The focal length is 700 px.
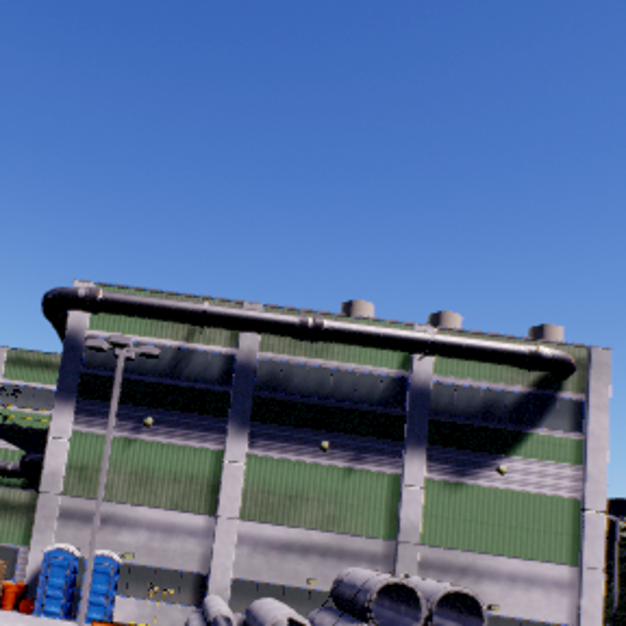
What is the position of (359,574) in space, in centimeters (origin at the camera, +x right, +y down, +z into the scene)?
(177, 1027, 2687)

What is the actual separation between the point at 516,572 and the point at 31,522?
21483 mm

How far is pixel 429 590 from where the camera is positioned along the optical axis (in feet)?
83.0

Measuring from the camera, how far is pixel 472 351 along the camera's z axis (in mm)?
32660

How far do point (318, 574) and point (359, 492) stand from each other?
411 cm

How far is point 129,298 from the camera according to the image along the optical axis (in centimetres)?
3035

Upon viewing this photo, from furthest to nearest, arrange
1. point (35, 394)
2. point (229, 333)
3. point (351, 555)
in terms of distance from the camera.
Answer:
1. point (35, 394)
2. point (229, 333)
3. point (351, 555)

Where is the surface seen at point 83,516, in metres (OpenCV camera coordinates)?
(-10.07, 9.03, 28.67)

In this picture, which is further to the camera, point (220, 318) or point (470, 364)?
point (470, 364)

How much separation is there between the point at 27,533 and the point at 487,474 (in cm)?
2081

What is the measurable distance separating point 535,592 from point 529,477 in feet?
16.5

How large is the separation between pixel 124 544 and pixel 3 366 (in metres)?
22.0

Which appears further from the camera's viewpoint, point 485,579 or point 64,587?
point 485,579

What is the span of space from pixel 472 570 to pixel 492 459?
503 cm

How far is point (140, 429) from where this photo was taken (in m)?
30.3

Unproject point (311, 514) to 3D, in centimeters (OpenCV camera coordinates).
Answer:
(-9, 906, 3074)

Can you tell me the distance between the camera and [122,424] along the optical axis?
30.2 meters

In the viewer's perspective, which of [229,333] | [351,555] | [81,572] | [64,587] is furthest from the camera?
[229,333]

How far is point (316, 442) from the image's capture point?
1251 inches

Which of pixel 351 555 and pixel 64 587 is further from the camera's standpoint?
pixel 351 555

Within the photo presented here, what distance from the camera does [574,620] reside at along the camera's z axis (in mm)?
31639

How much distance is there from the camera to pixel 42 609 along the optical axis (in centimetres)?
2542

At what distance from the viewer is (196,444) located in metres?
30.6
